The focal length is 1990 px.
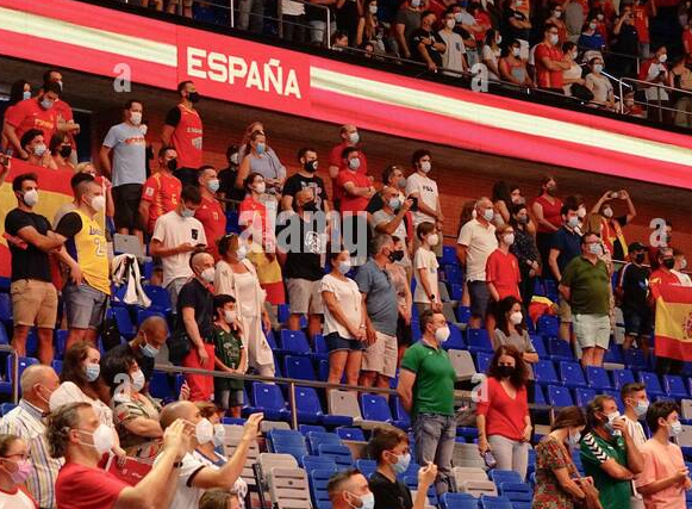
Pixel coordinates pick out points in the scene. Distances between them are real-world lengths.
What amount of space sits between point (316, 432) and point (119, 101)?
7042 mm

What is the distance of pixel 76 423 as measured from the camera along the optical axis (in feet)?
23.3

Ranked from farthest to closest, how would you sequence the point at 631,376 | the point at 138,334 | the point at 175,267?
the point at 631,376 → the point at 175,267 → the point at 138,334

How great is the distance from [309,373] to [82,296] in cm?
281

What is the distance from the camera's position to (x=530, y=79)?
21664mm

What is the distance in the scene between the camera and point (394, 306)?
1424 centimetres

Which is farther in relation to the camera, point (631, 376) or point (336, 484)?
point (631, 376)

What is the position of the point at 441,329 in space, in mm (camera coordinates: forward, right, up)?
(12220, 584, -461)

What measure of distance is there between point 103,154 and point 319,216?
1.77 metres

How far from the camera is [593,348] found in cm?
1690

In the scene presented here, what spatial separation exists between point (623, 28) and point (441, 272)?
6.48 metres

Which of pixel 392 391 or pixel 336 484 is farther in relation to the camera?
pixel 392 391

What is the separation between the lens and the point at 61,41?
17.6m

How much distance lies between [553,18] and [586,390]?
6.78 metres

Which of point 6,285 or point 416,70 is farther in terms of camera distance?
point 416,70

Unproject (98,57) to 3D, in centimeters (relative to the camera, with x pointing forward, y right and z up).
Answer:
(1782, -222, 176)

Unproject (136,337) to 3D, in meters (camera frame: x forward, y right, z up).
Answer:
(10.96, -1.16, -0.46)

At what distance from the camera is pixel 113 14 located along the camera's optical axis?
58.8 feet

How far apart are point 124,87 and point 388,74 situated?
10.8 ft

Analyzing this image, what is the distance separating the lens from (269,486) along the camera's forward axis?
1102 centimetres

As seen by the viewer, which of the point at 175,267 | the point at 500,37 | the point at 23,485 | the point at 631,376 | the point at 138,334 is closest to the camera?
the point at 23,485

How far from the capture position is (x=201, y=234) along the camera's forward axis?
13736 millimetres

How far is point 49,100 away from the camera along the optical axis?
1446cm
